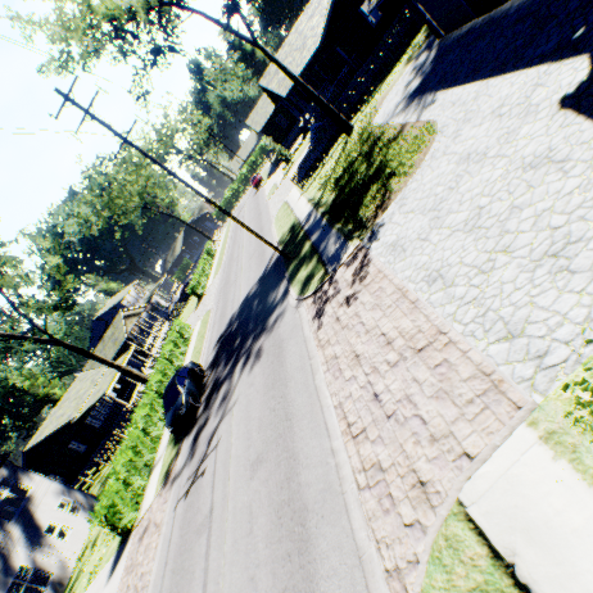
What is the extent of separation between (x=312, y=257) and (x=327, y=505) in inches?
482

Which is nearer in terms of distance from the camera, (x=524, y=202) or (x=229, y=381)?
(x=524, y=202)

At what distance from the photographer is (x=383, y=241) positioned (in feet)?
42.8

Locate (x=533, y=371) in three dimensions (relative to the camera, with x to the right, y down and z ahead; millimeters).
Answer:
(3411, 1095, 5648)

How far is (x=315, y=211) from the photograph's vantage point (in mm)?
23357

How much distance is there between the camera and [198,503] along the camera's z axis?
1332 centimetres

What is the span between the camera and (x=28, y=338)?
3153 centimetres

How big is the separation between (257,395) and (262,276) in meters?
12.4

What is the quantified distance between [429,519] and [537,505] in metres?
1.63

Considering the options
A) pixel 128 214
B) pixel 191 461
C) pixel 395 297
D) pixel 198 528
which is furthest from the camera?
pixel 128 214

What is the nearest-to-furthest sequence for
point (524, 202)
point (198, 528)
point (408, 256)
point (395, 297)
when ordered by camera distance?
point (524, 202)
point (395, 297)
point (408, 256)
point (198, 528)

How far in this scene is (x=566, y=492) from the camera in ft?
13.8

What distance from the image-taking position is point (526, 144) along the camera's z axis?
30.7ft

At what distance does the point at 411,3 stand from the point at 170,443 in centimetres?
2480

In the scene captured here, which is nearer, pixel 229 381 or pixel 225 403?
pixel 225 403

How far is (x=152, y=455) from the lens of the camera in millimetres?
21986

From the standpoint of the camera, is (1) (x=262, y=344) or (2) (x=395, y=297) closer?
(2) (x=395, y=297)

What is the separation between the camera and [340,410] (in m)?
9.27

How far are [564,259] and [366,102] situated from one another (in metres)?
26.2

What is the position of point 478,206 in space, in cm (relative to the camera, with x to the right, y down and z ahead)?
(421, -203, 956)

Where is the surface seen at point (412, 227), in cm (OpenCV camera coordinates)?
(333, -188, 1182)

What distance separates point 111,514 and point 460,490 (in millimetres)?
17645

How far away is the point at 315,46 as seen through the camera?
105 feet
